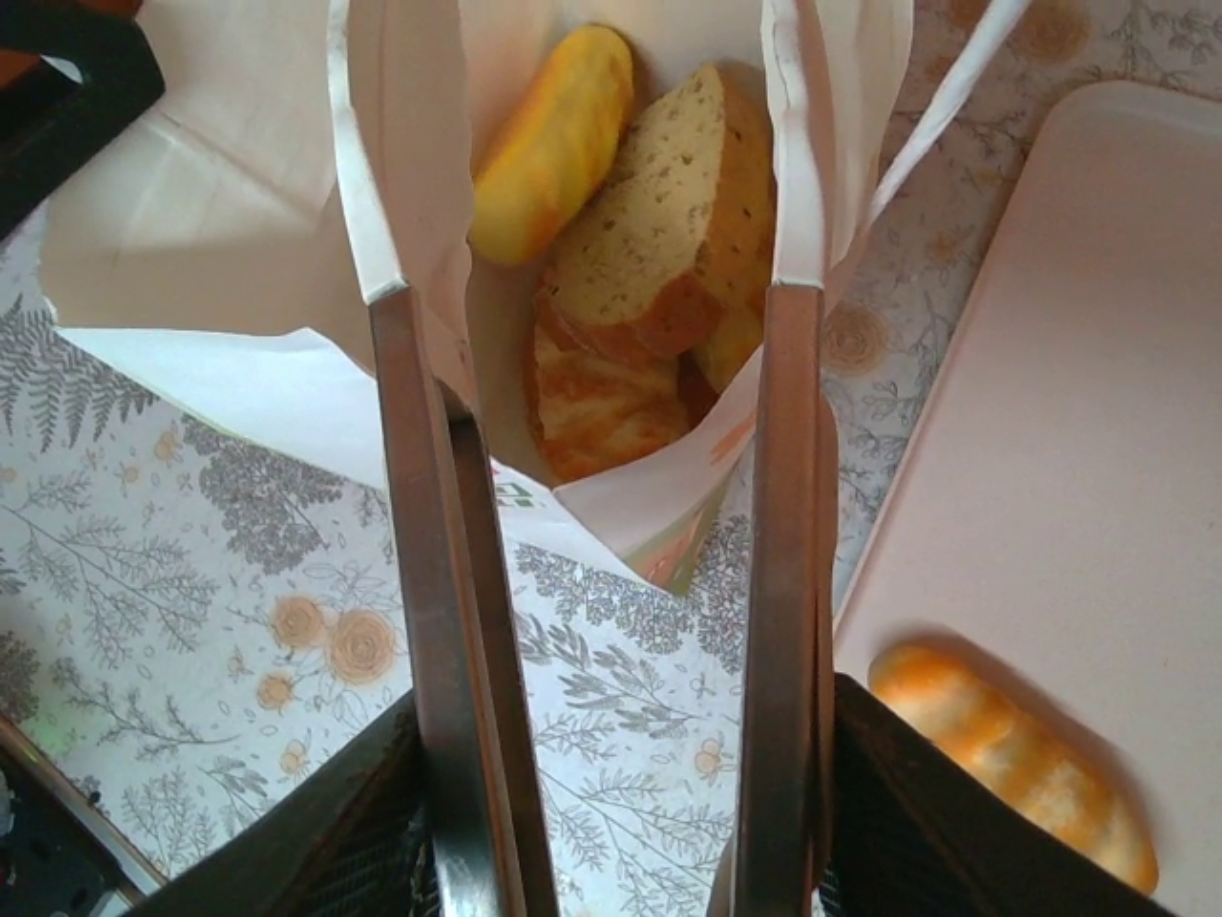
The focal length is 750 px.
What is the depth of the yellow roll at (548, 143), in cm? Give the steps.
True size: about 3.7 cm
Opposite edges: (508, 117), (602, 180)
Apparent size = sqrt((602 - 508)^2 + (180 - 117)^2) = 113 px
Distance = focal length * true size / apparent size = 750 * 3.7 / 113 = 24.6 cm
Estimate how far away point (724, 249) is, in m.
0.246
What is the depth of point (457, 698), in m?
0.074
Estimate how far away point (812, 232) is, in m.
0.102
